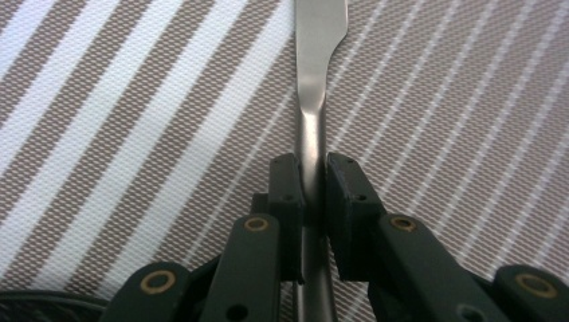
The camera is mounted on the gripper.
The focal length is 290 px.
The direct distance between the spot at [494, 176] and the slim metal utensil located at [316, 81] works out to 8 cm.
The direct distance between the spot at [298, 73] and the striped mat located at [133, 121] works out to 7 cm.
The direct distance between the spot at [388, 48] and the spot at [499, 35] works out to 5 cm.
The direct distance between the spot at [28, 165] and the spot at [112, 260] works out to 5 cm.
